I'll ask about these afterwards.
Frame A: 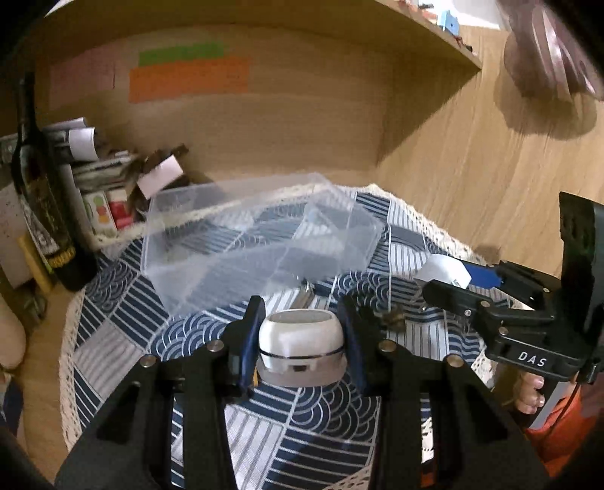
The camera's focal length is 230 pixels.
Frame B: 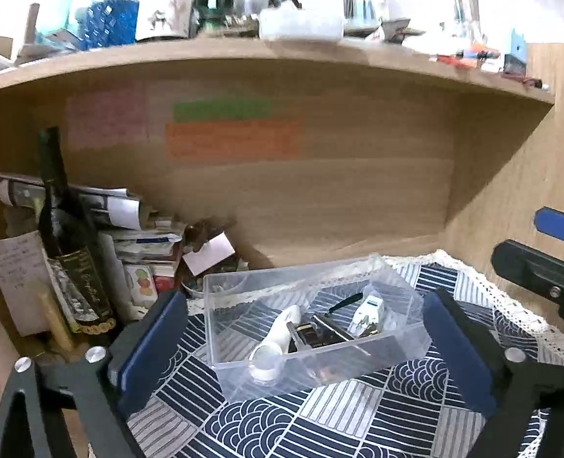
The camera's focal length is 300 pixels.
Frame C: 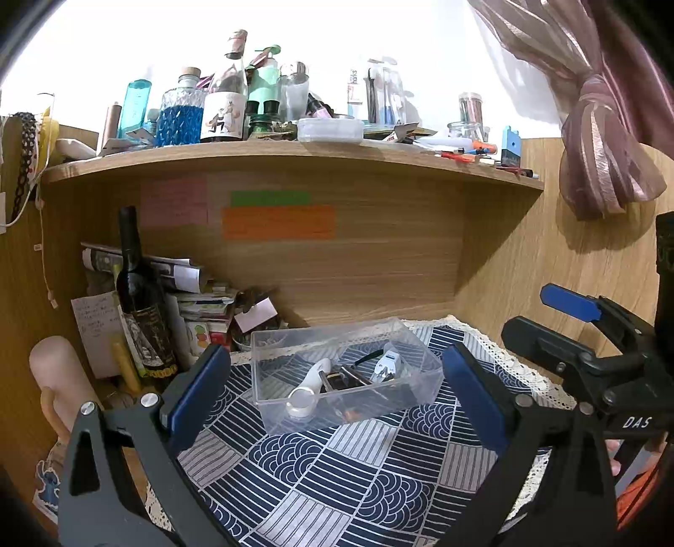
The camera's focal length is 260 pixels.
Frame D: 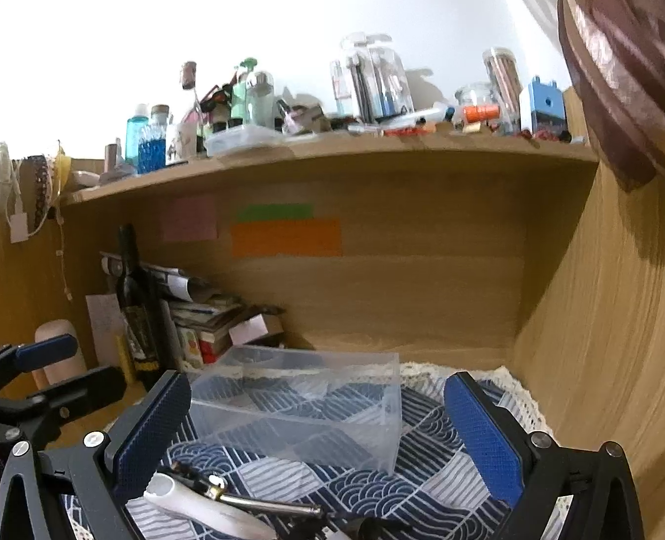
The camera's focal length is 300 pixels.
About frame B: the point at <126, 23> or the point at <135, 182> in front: The point at <126, 23>.
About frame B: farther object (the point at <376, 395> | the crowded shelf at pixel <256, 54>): The point at <376, 395>.
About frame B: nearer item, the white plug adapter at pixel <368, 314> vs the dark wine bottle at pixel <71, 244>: The dark wine bottle.
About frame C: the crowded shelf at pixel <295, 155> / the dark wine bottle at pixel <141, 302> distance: 10.3 inches.
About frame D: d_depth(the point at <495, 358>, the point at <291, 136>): 7.4 inches.
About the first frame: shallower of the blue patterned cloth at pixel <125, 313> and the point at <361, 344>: The point at <361, 344>.
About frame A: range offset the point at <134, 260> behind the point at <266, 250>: 1.7 inches.
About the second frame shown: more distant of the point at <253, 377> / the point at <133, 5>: The point at <253, 377>.
